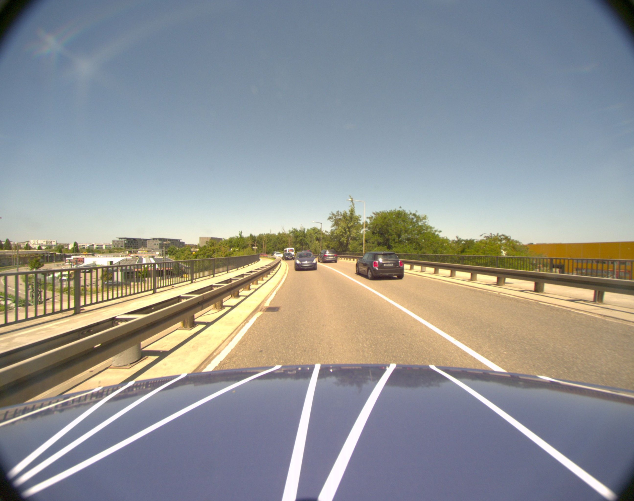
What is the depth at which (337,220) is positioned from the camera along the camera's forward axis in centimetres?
4492

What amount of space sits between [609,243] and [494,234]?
262ft

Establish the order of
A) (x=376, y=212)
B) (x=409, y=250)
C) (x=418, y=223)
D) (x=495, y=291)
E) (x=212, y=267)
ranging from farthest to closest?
(x=376, y=212), (x=418, y=223), (x=409, y=250), (x=212, y=267), (x=495, y=291)

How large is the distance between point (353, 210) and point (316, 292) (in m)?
33.7

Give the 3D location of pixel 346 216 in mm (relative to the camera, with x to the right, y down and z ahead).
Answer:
(5140, -6627, 40159)

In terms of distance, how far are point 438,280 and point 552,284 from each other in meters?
4.56

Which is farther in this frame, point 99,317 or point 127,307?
point 127,307

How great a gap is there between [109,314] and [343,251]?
37.8 metres

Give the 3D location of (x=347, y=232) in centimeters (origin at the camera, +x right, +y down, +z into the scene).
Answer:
(530, -384, 4076)

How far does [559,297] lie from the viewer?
6640mm

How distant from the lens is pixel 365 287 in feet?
31.4

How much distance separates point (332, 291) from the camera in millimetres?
8715

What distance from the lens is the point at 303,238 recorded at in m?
59.0

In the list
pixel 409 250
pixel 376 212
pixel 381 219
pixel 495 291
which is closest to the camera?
pixel 495 291

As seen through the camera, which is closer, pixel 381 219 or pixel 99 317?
pixel 99 317

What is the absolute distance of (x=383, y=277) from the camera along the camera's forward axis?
32.1 ft

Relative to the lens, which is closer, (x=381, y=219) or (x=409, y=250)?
(x=409, y=250)

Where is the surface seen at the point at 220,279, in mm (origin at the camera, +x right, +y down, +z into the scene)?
(-5128, 1411, 11653)

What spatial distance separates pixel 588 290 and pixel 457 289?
336cm

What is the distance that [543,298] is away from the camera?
6.58 meters

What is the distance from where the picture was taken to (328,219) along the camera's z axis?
4573 cm

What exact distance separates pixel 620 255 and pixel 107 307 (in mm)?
126816

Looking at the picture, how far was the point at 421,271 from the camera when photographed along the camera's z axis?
46.0ft
